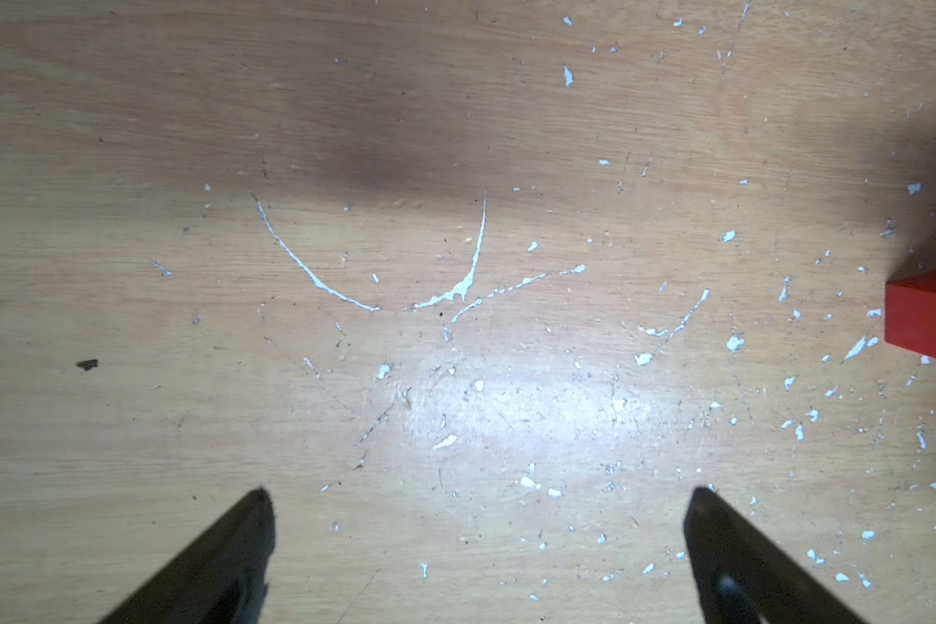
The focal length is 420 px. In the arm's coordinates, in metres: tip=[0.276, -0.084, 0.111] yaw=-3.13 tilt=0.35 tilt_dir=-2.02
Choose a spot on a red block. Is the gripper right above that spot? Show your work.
Red block: at (933, 303)
Going straight down, the gripper lands at: (427, 343)
Error right in the picture: about 0.251 m
Error up in the picture: about 0.015 m
Picture right, in the arm's axes = (cos(yaw), sin(yaw)) = (cos(-3.13), sin(-3.13)) = (-1.000, -0.012)
Picture up, in the arm's axes = (-sin(yaw), cos(yaw)) = (0.012, -1.000)
Move = error right * picture right + error up * picture up = 0.251 * (-1.000, -0.012) + 0.015 * (0.012, -1.000) = (-0.251, -0.018) m
Goal = tip + move = (0.276, -0.084) + (-0.251, -0.018) = (0.025, -0.102) m
Distance to move = sqrt((-0.251)^2 + (-0.018)^2) = 0.252 m
Lined up (within 0.02 m)? 0.252 >= 0.02, so no
